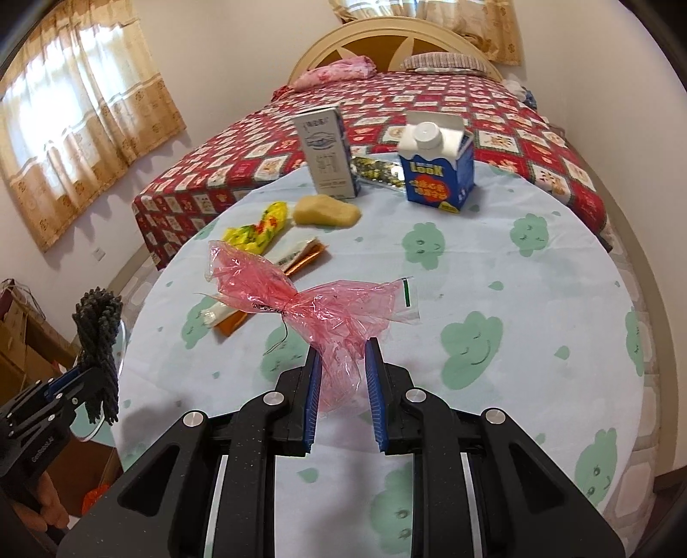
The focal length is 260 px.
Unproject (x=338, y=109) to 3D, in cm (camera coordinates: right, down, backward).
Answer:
(-0.2, -20.7, -27.2)

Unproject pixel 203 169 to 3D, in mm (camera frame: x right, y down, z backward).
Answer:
(-443, -364, -726)

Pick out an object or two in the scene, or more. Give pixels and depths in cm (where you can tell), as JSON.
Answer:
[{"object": "grey-white carton", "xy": [329, 155], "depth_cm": 31.1}, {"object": "net sleeve", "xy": [99, 326]}, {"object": "yellow wrapper", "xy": [258, 228], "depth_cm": 30.9}, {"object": "foil packet", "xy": [382, 172], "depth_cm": 35.1}, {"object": "table", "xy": [537, 279], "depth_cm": 19.2}, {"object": "blue milk carton", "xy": [438, 168], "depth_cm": 25.5}]

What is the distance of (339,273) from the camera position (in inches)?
10.31

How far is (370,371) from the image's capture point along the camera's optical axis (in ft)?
0.318

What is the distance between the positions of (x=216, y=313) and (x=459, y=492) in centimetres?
24.3

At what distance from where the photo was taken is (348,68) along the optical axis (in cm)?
149.6

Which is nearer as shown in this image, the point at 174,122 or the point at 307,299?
the point at 307,299

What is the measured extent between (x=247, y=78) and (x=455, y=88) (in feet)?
7.857

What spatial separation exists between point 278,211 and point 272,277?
0.217 m

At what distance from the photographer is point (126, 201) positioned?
58.45 inches

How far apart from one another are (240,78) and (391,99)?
2.378 metres

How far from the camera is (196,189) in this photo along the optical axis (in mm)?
671

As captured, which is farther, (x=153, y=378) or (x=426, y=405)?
(x=153, y=378)

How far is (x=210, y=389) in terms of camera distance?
0.667ft

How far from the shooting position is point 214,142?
1.083 metres

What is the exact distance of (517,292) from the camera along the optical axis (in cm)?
19.2

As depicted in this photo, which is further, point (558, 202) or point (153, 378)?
point (558, 202)
